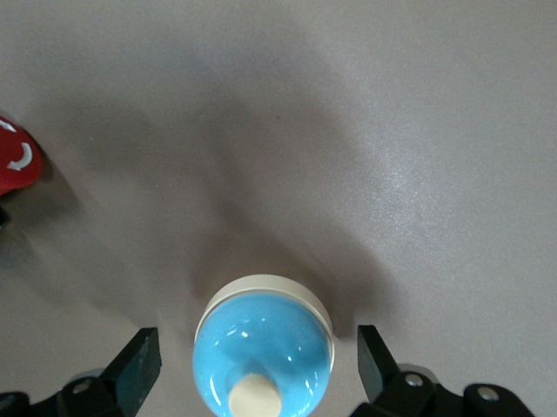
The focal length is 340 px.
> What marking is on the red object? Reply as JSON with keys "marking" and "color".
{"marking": "curved arrows", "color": "white"}
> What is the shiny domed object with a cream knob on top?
Looks like a call bell
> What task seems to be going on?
The gripper seems to be positioned over the blue bell, perhaps to press or grasp it.
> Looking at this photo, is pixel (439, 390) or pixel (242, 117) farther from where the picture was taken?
Ranking pixel (439, 390) and pixel (242, 117) by depth, the farther comes out as pixel (242, 117).
